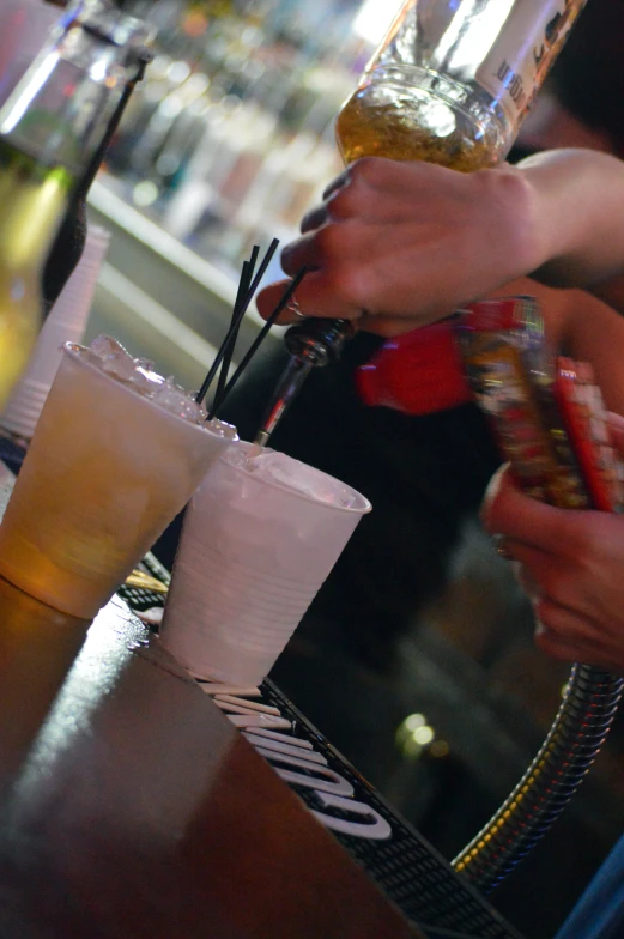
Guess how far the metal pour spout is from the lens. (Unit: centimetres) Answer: Approximately 61.4 centimetres
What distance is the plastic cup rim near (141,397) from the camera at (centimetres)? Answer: Approximately 54.1 centimetres
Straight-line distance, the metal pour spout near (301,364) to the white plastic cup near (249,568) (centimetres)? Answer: Approximately 9.0 centimetres
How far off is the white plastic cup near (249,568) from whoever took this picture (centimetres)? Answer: Approximately 60.8 centimetres
